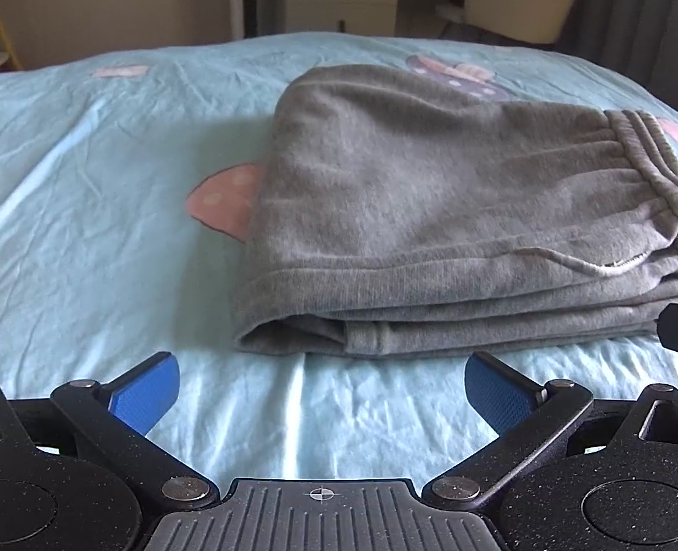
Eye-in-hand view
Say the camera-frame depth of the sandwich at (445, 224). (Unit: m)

There isn't a sandwich in this view.

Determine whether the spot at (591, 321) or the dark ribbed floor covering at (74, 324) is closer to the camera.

I don't see any dark ribbed floor covering in this image.

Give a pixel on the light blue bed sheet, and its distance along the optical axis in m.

(41, 239), 0.277 m

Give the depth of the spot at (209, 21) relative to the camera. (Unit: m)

I'd estimate 1.586 m.

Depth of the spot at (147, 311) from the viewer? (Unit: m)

Maybe 0.243 m.

